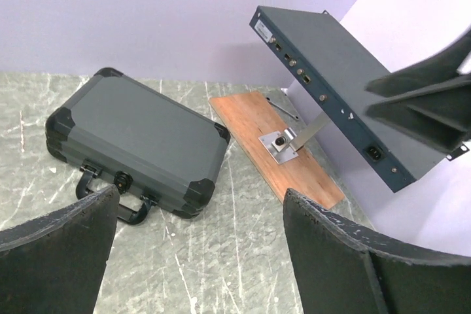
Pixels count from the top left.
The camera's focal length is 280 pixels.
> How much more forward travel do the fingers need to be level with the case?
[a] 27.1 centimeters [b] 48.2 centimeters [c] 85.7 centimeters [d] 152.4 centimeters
a
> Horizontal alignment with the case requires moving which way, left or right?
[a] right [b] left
b
